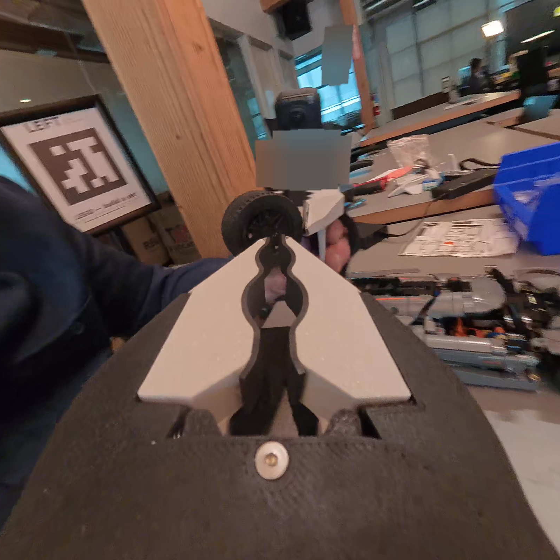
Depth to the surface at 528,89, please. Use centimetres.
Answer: Its depth is about 335.7 centimetres.
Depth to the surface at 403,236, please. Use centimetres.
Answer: Its depth is about 57.5 centimetres.
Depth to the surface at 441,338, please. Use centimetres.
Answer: Its depth is about 25.8 centimetres.
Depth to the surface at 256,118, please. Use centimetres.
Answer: Its depth is about 434.2 centimetres.
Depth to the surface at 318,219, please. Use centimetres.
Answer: Its depth is about 16.3 centimetres.
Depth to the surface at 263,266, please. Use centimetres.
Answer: Its depth is about 11.6 centimetres.
